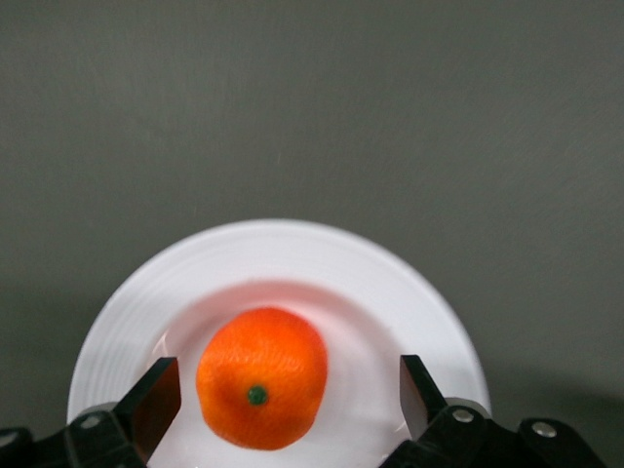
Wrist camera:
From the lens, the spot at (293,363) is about 17.2 centimetres away.
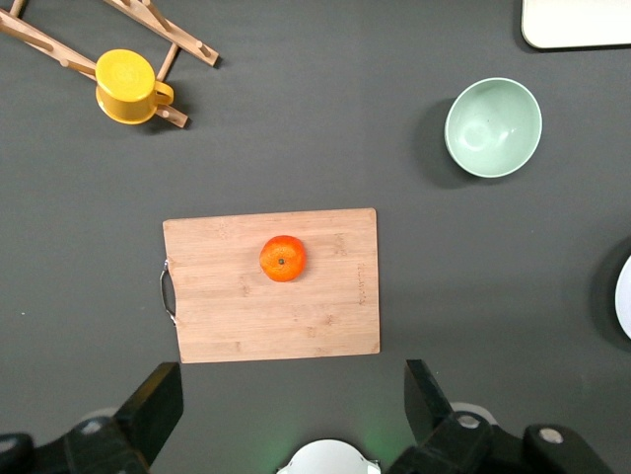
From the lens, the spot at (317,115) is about 57.5 centimetres away.
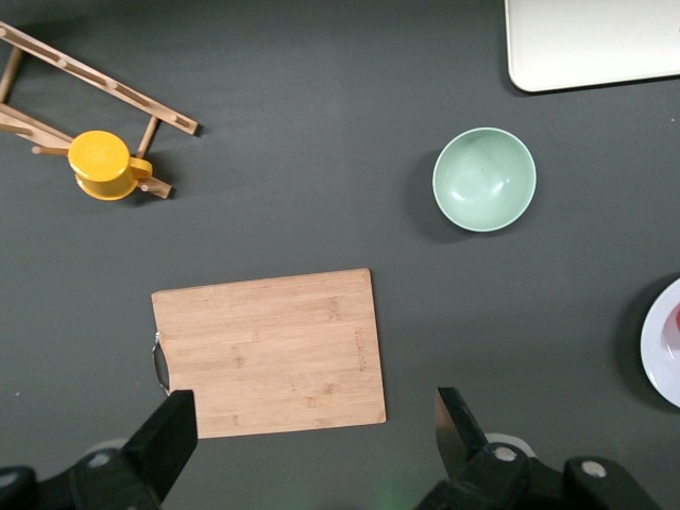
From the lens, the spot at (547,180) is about 58.2 centimetres away.
